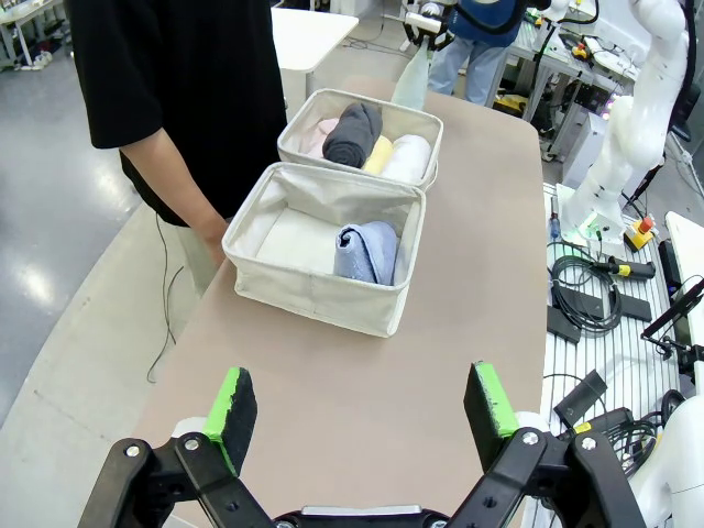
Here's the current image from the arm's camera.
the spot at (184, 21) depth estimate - 47.0 centimeters
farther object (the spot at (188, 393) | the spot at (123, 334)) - the spot at (123, 334)
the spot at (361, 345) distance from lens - 62.3 centimeters
